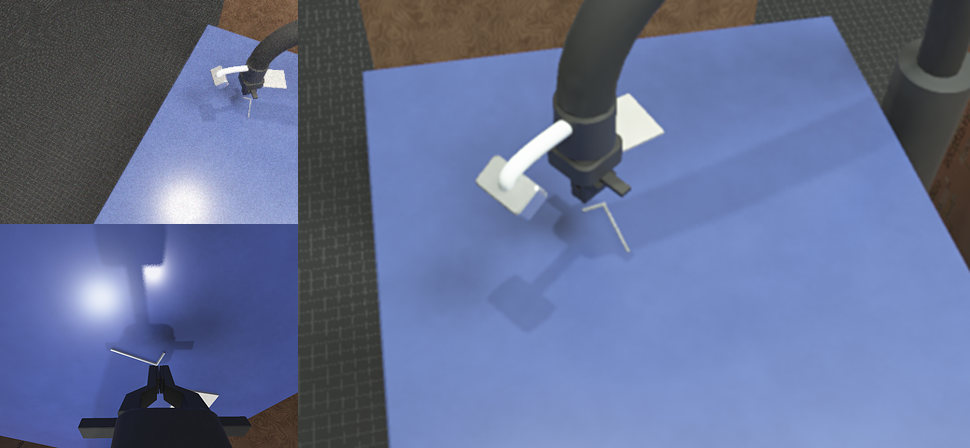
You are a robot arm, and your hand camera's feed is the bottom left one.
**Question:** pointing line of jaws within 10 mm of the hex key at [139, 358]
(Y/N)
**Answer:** N

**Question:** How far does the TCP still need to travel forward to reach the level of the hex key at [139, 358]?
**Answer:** 4.2 cm

